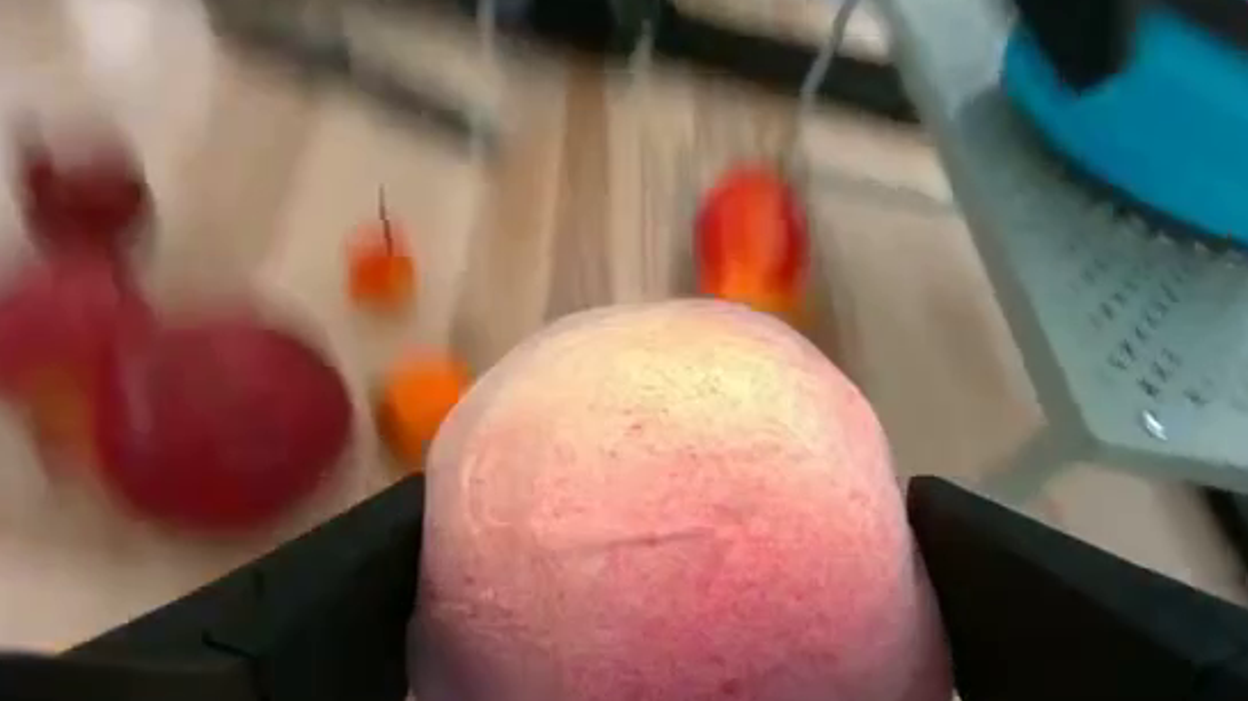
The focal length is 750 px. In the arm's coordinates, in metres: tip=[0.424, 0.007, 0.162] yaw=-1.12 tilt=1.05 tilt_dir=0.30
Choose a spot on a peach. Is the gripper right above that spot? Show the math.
Peach: at (678, 624)
Spot straight below the gripper: (679, 508)
Error right in the image ≈ -0.009 m
Error up in the image ≈ -0.026 m
Image right, in the arm's axes = (cos(yaw), sin(yaw)) = (cos(-1.12), sin(-1.12)) = (0.436, -0.900)
Image up, in the arm's axes = (-sin(yaw), cos(yaw)) = (0.900, 0.436)
Move = error right · image right + error up · image up = -0.009 · (0.436, -0.900) + (-0.026) · (0.900, 0.436) = (-0.027, -0.003) m
Target = tip + move = (0.424, 0.007) + (-0.027, -0.003) = (0.397, 0.004) m
Length of the move = √((-0.027)² + (-0.003)²) = 0.027 m
Lined up (within 0.02 m)? 0.027 ≥ 0.02, so no
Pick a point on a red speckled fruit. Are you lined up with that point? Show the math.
Red speckled fruit: at (220, 397)
Spot straight below the gripper: (679, 508)
Error right in the image ≈ -0.100 m
Error up in the image ≈ 0.077 m
Image right, in the arm's axes = (cos(yaw), sin(yaw)) = (cos(-1.12), sin(-1.12)) = (0.436, -0.900)
Image up, in the arm's axes = (-sin(yaw), cos(yaw)) = (0.900, 0.436)
Move = error right · image right + error up · image up = -0.100 · (0.436, -0.900) + 0.077 · (0.900, 0.436) = (0.026, 0.124) m
Target = tip + move = (0.424, 0.007) + (0.026, 0.124) = (0.450, 0.131) m
Length of the move = √(0.026² + 0.124²) = 0.127 m
Lined up (within 0.02 m)? 0.127 ≥ 0.02, so no
